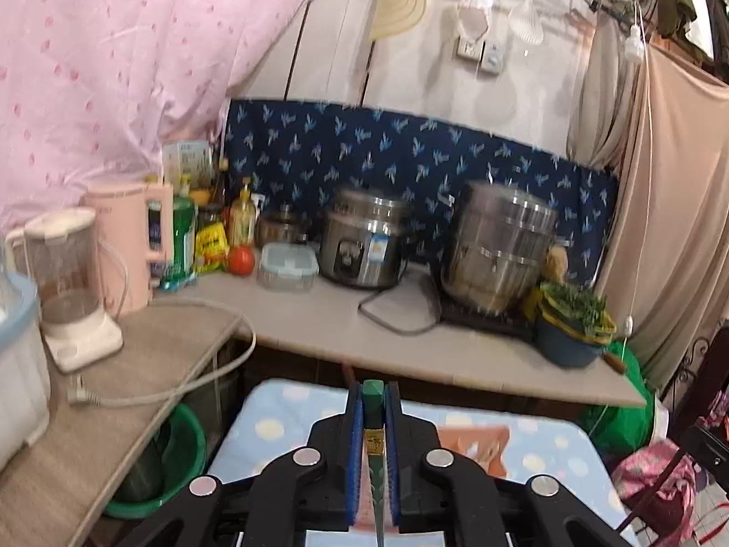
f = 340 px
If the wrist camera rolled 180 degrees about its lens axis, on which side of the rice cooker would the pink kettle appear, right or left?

right

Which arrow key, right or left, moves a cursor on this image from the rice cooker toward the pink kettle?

left

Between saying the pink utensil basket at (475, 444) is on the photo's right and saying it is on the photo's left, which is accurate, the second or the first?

the first

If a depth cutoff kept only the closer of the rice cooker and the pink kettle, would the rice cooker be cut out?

yes

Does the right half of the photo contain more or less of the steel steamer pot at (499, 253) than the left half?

more

